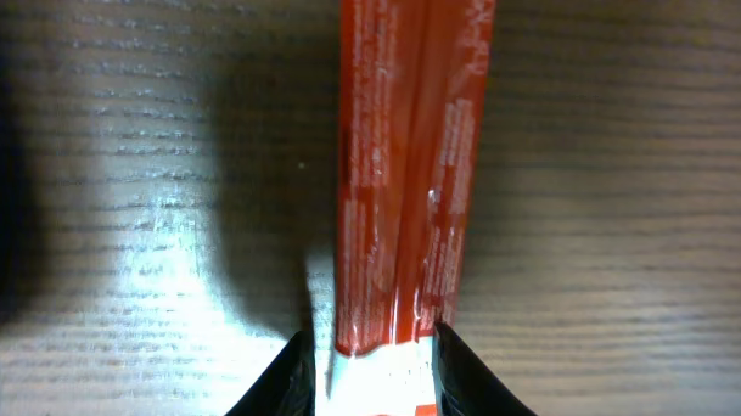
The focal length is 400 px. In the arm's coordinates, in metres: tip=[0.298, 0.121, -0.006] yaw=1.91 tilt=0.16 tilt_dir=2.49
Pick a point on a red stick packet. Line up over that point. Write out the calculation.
Red stick packet: pixel (414, 52)
Spot straight below the gripper: (361, 356)
Offset right in the picture ≈ 0.010 m
Offset up in the picture ≈ 0.068 m
Picture right, in the arm's axes = (cos(yaw), sin(yaw)) = (cos(1.91), sin(1.91)) = (-0.333, 0.943)
Picture up, in the arm's axes = (-sin(yaw), cos(yaw)) = (-0.943, -0.333)
Move = offset right * picture right + offset up * picture up = 0.010 * (-0.333, 0.943) + 0.068 * (-0.943, -0.333) = (-0.067, -0.013) m
Target = tip + move = (0.298, 0.121) + (-0.067, -0.013) = (0.231, 0.108) m
Distance to move = sqrt((-0.067)^2 + (-0.013)^2) = 0.068 m
Lined up before moving (within 0.02 m)? 0.068 >= 0.02, so no
